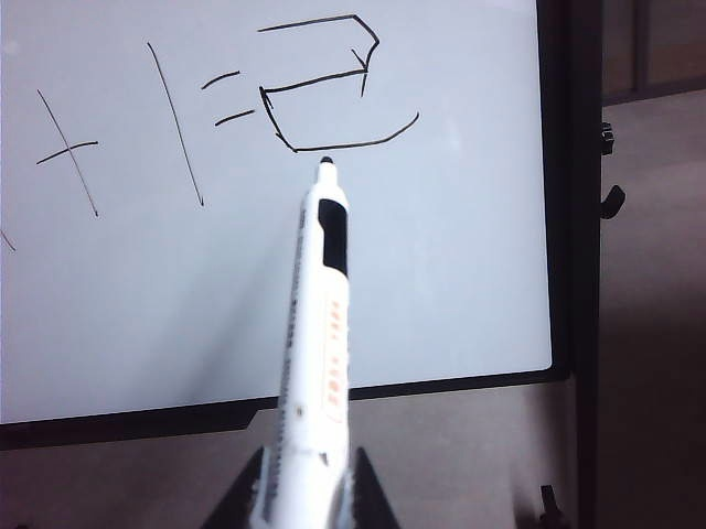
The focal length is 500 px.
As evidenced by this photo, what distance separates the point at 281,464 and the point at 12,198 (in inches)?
18.01

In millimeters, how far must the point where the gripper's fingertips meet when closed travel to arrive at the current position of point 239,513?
19

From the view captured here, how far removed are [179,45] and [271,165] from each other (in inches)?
4.15

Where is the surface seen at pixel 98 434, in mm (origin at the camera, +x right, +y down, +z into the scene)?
(-293, 193, 567)

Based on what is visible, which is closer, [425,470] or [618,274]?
[425,470]

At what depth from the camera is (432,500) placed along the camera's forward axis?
117.1 cm

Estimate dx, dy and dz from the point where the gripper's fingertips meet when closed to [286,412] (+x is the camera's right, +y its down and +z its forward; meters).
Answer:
(-0.006, -0.007, 0.005)

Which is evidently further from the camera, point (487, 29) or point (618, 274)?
point (618, 274)

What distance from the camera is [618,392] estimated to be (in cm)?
129.8

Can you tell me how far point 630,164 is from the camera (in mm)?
2354

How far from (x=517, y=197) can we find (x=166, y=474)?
54.99 inches

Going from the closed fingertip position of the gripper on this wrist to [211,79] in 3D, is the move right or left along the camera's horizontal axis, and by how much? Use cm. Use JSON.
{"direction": "left", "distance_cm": 10.0}

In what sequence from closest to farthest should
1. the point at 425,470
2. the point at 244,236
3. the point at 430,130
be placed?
1. the point at 430,130
2. the point at 244,236
3. the point at 425,470

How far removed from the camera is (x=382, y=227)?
0.424 meters

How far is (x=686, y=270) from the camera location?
1.634 m

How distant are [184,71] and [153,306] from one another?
233 mm

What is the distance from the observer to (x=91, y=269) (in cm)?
47.1

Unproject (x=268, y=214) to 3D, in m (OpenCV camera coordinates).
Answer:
(-0.077, -0.041, 0.425)

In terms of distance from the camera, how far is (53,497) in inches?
57.60

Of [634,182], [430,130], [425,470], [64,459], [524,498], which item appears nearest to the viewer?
[430,130]

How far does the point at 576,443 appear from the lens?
1.737 feet

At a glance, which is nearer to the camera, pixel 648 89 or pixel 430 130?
pixel 430 130

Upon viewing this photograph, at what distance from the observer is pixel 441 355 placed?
497mm

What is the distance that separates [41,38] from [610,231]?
1961mm

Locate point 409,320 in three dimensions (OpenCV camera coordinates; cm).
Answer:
(4.8, 5.4, 47.5)

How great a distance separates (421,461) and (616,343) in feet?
2.168

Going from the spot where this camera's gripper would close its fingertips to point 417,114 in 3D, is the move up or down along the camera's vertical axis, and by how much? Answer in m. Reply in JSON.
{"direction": "up", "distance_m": 0.147}
